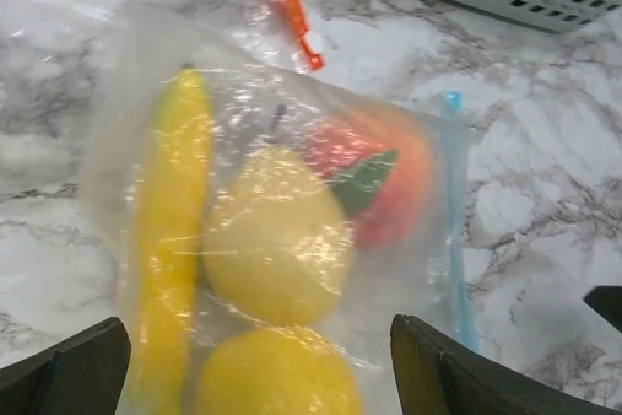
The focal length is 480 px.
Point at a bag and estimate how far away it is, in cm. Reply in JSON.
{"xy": [270, 205], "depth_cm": 21.2}
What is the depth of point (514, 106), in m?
0.41
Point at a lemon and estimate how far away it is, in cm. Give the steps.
Position in the image: (279, 408)
Opposite edges: (195, 411), (359, 406)
Span in pixels = √((359 − 195)² + (411 − 406)²) = 164 px
Real span ≈ 7.0 cm
Depth = focal length × real span / span in pixels = 480 × 7.0 / 164 = 20.5 cm
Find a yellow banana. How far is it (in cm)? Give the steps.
Position in the image: (172, 187)
Opposite edges: (136, 253), (196, 259)
Span in pixels = √((196 − 136)² + (259 − 253)²) = 60 px
Real span ≈ 2.6 cm
Depth = focal length × real span / span in pixels = 480 × 2.6 / 60 = 20.8 cm
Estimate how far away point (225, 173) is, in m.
0.21
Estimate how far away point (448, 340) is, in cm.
11.9
